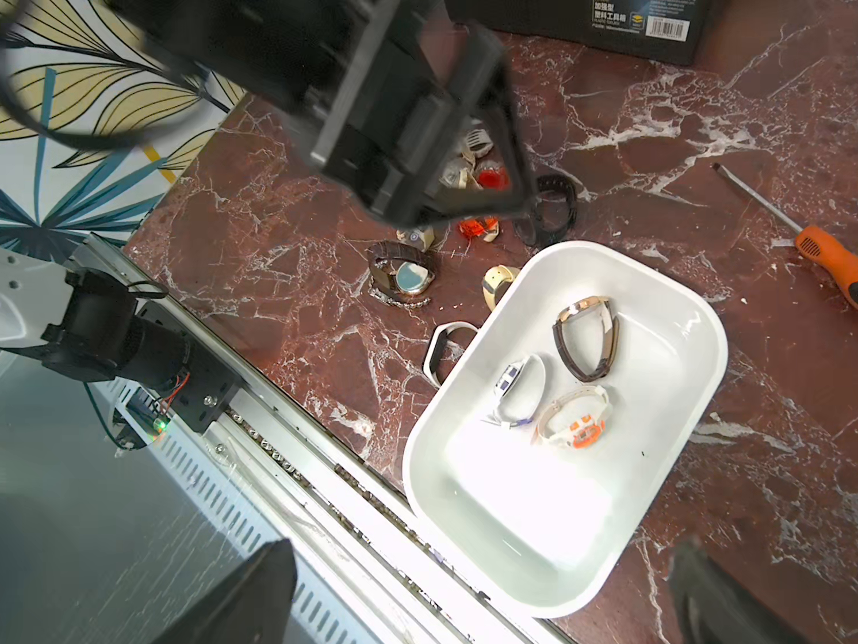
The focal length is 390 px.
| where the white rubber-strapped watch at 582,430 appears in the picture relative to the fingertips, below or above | above |
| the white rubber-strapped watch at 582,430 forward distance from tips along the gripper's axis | 18.4 centimetres |
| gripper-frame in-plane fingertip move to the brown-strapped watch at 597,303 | right: 10.4 centimetres, then down: 3.6 centimetres |
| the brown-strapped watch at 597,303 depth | 33.6 centimetres |
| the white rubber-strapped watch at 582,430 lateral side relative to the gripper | right |
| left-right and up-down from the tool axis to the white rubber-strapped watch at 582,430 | right: 8.4 centimetres, then down: 10.9 centimetres |
